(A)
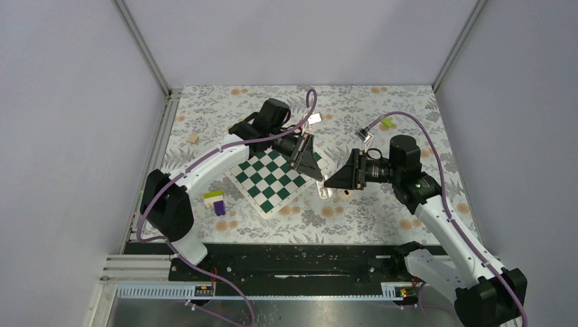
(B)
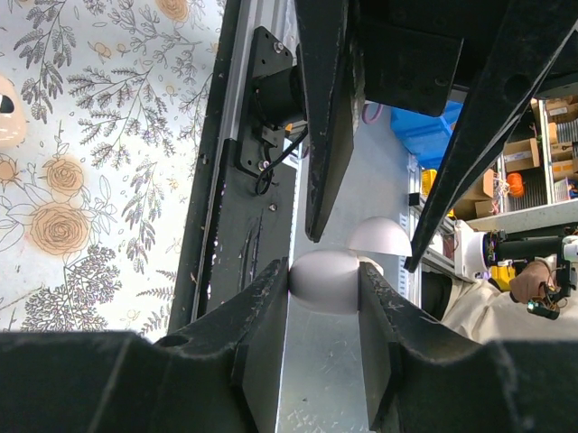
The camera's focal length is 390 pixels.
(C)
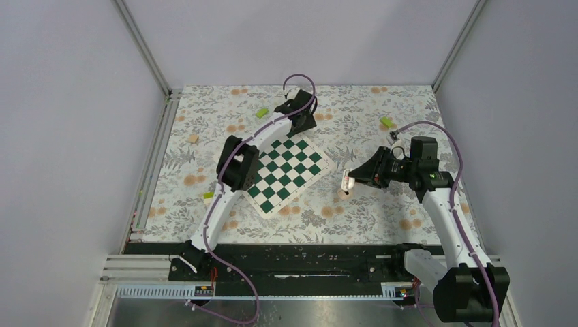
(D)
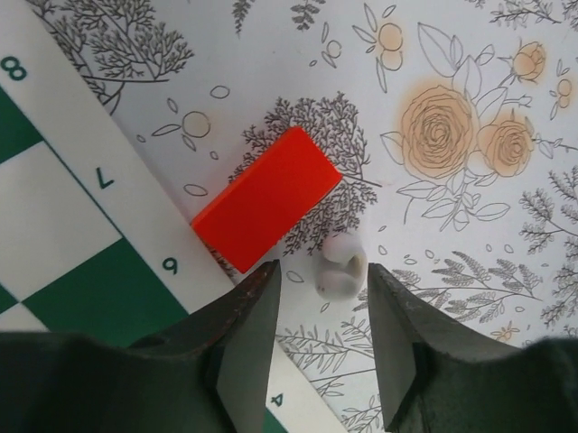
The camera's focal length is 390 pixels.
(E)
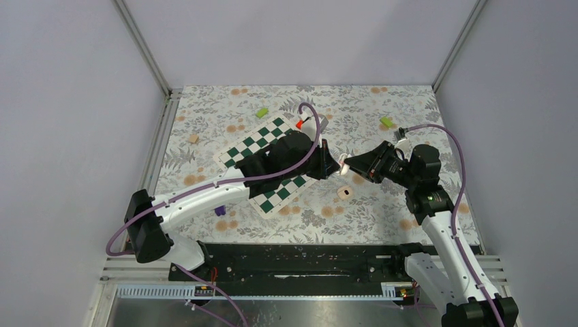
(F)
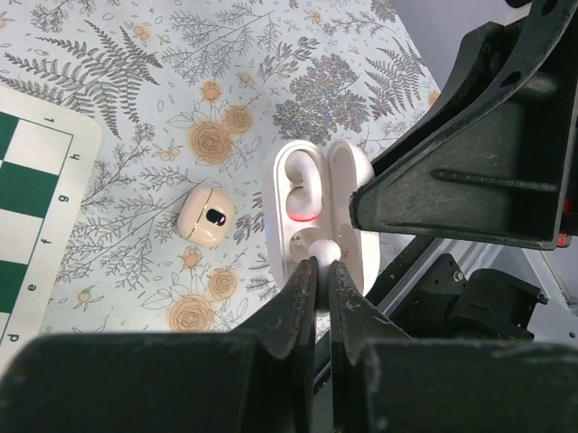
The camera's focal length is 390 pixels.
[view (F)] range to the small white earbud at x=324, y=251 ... 144 mm
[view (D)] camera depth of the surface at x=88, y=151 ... 129 mm
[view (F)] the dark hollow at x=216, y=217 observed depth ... 367 mm
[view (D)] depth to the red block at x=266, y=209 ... 137 mm
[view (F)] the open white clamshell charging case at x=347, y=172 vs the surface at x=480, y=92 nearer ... the open white clamshell charging case at x=347, y=172
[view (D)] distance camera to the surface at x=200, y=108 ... 135 mm
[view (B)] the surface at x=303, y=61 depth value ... 140 mm
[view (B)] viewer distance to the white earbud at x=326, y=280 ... 133 mm
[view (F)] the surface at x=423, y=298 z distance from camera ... 462 mm
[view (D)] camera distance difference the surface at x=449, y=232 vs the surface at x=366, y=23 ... 29 mm
